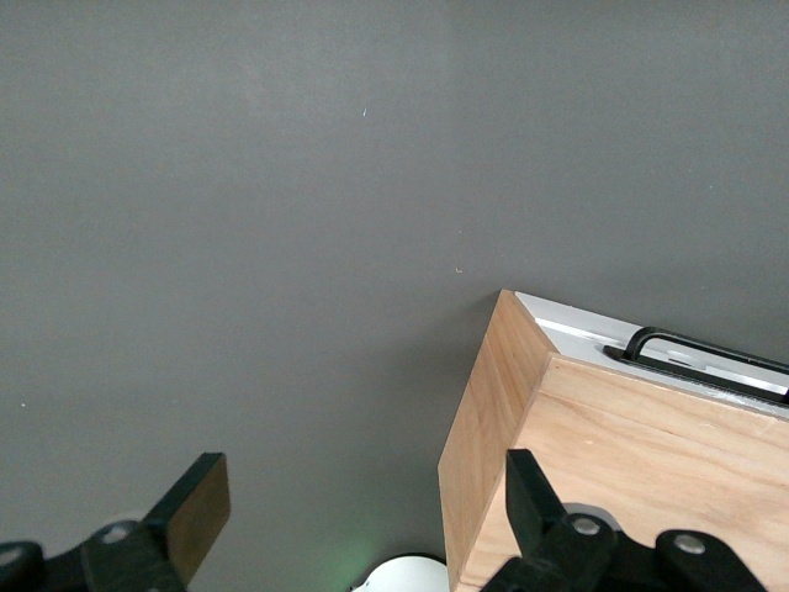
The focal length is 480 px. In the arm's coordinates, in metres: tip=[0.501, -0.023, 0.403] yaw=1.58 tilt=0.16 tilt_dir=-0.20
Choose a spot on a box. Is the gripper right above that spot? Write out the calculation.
Box: at (618, 458)
Going straight down, the gripper lands at: (401, 267)
Offset right in the picture ≈ 0.182 m
Offset up in the picture ≈ -0.124 m
Picture right, in the arm's axes = (cos(yaw), sin(yaw)) = (cos(1.58), sin(1.58)) = (-0.009, 1.000)
Picture up, in the arm's axes = (-sin(yaw), cos(yaw)) = (-1.000, -0.009)
Move = offset right × picture right + offset up × picture up = 0.182 × (-0.009, 1.000) + (-0.124) × (-1.000, -0.009) = (0.122, 0.183) m
Target = tip + move = (0.501, -0.023) + (0.122, 0.183) = (0.623, 0.160) m
Length of the move = √(0.122² + 0.183²) = 0.220 m
Lined up (within 0.02 m)? 0.220 ≥ 0.02, so no
